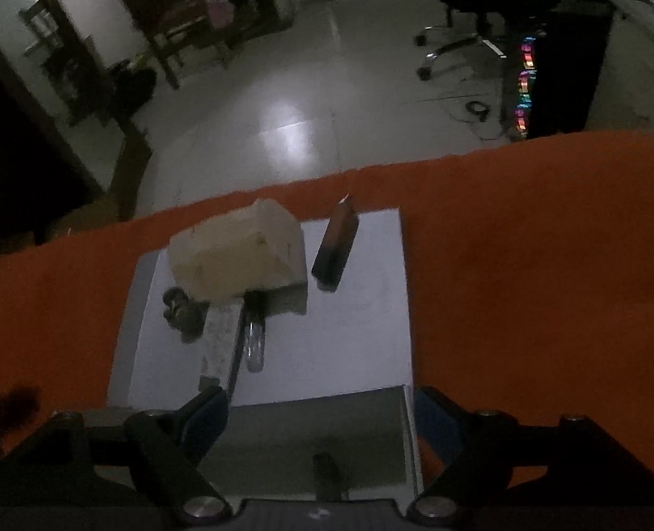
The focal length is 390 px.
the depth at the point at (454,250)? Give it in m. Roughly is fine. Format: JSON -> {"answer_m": 0.46}
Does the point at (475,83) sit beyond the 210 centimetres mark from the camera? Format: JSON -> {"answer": false}
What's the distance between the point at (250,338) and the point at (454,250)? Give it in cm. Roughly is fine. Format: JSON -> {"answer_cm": 26}
